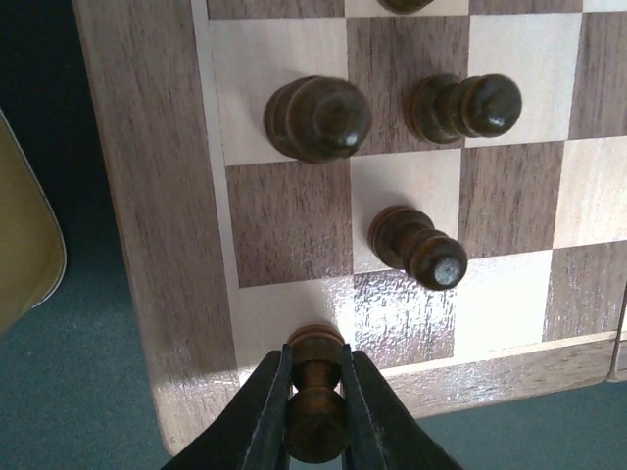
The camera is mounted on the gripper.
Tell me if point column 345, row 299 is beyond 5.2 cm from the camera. yes
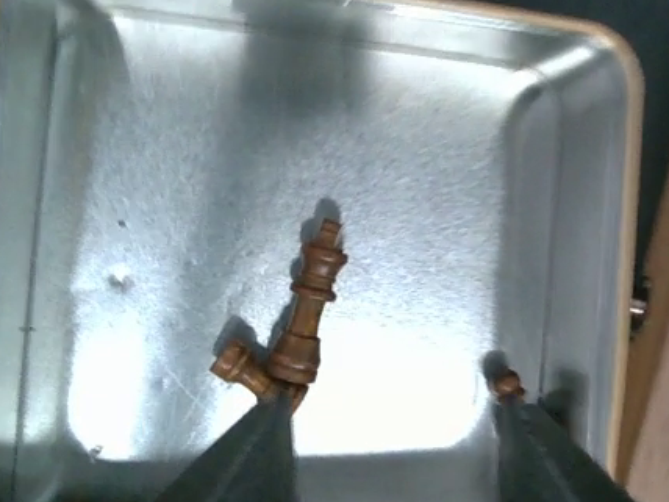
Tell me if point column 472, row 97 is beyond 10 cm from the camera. yes
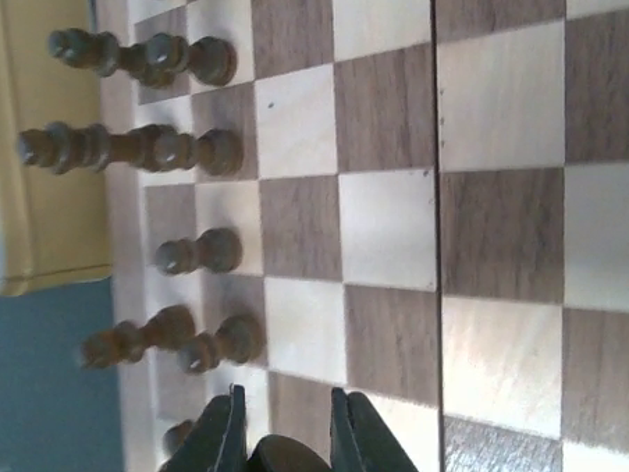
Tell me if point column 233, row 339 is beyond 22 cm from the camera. no
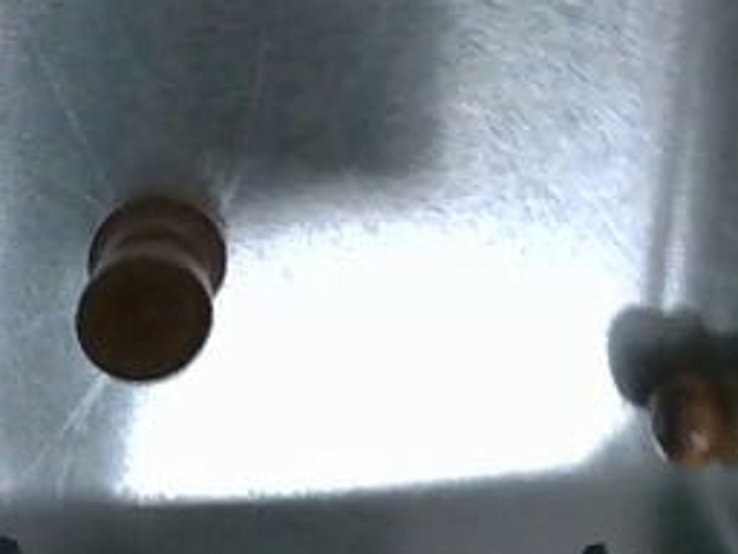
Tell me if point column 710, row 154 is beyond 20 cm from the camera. no
